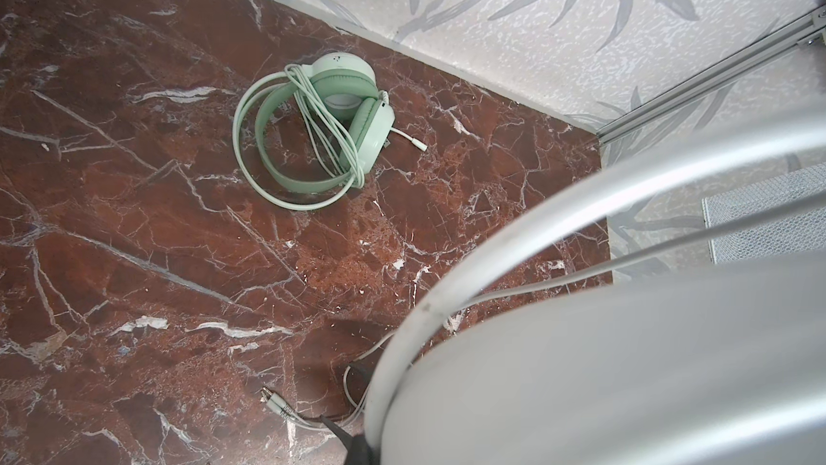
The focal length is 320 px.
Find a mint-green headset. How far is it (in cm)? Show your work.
Position in the image: (332, 86)
Endpoints: (242, 173), (382, 91)
Size in pixels = √((382 - 242)² + (173 - 91)²) = 162 px
True size ≈ 22.3 cm
Depth = focal length · true size / size in pixels = 320 · 22.3 / 162 = 44.0 cm
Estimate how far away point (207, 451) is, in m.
0.381
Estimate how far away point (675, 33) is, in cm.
59.1
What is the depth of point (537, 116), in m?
0.727
